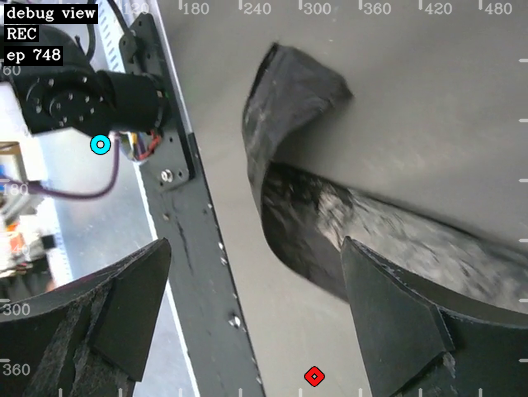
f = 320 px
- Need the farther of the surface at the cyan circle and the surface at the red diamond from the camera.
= surface at the cyan circle
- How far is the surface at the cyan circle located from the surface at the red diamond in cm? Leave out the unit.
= 42.6
